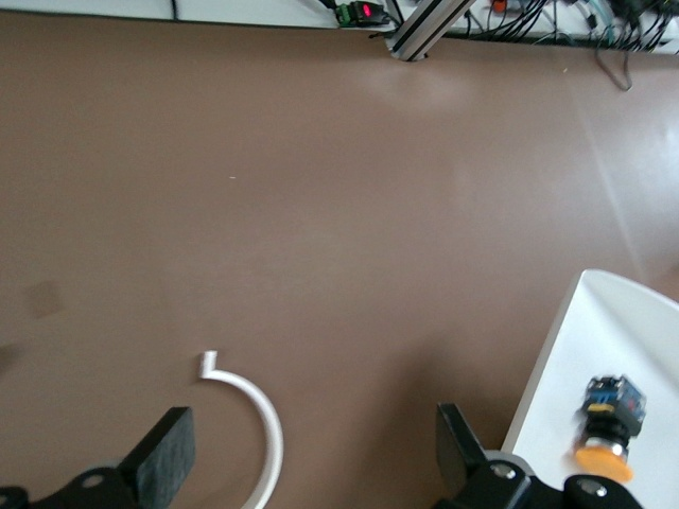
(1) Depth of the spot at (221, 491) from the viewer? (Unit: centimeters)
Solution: I'd estimate 39.5 cm.
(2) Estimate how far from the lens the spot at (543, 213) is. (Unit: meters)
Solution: About 0.722 m.
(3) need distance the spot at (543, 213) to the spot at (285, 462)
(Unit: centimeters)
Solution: Roughly 58.7 cm in a straight line.
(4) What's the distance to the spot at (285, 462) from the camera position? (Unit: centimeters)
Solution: I'd say 42.9 cm.
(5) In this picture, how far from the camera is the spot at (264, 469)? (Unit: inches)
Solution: It's roughly 16.3 in from the lens.
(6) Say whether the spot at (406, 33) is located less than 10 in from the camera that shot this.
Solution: nope
